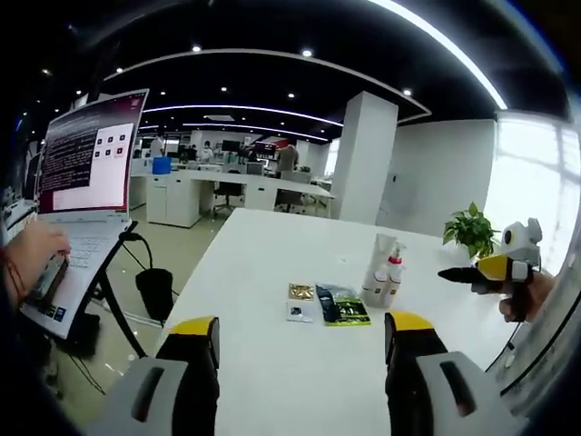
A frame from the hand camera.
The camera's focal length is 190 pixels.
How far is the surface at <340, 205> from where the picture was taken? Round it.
9 feet.
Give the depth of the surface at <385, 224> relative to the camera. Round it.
11 feet.
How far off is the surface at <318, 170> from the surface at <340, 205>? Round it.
8 feet.
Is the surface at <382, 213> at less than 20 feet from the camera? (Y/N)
Y.
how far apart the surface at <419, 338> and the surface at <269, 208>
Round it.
8 feet.
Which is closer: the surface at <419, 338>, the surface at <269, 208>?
The surface at <419, 338>.
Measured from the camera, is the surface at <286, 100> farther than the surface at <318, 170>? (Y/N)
N.
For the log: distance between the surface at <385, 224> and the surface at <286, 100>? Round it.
11 feet.
